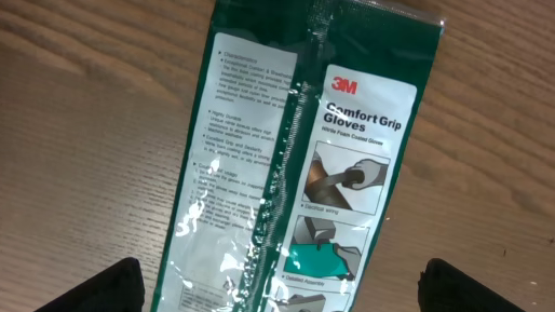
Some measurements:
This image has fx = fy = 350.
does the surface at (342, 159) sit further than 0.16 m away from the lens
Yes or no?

yes

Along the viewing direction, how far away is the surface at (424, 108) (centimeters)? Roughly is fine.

23 cm

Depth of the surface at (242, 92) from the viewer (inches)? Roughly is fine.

8 in

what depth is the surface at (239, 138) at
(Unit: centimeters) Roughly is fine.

21 cm

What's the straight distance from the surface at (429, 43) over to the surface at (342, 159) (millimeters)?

91 mm

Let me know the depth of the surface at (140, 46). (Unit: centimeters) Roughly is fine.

21 cm

